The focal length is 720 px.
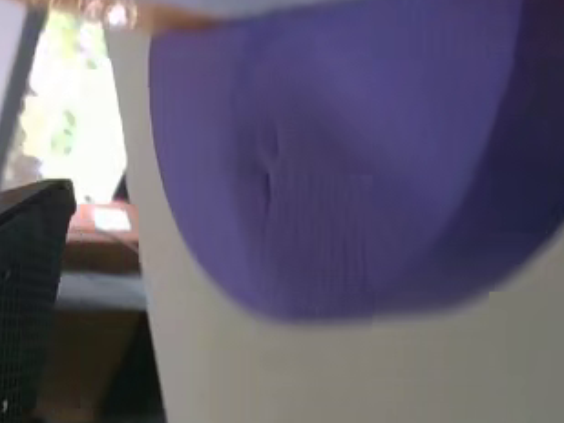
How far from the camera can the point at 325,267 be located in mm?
96

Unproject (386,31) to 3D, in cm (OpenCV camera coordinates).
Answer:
(1.2, -2.2, 8.7)

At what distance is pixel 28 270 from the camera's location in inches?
3.35

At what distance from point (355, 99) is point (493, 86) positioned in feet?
0.065

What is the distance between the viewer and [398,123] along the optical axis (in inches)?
3.36

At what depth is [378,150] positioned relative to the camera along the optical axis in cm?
8.8

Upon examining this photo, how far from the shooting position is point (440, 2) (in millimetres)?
79

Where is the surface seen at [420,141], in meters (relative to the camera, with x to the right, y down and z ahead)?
(0.016, -0.008, 0.083)

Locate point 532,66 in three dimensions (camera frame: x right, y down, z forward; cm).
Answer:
(2.6, -1.5, 7.6)

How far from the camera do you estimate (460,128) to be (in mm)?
79

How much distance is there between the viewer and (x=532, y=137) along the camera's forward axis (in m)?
0.080

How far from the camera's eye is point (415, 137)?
83mm

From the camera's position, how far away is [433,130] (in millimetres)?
81
